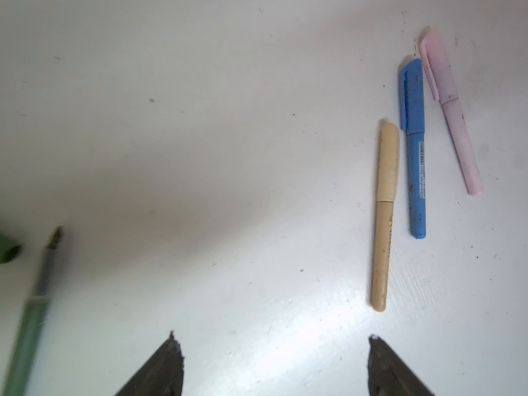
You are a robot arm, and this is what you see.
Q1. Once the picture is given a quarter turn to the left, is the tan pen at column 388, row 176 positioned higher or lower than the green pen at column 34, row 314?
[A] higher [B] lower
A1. A

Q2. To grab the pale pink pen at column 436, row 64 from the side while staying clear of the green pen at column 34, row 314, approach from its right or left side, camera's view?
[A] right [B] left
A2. A

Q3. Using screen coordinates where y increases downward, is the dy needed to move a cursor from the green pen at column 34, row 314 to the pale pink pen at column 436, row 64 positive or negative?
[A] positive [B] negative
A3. B

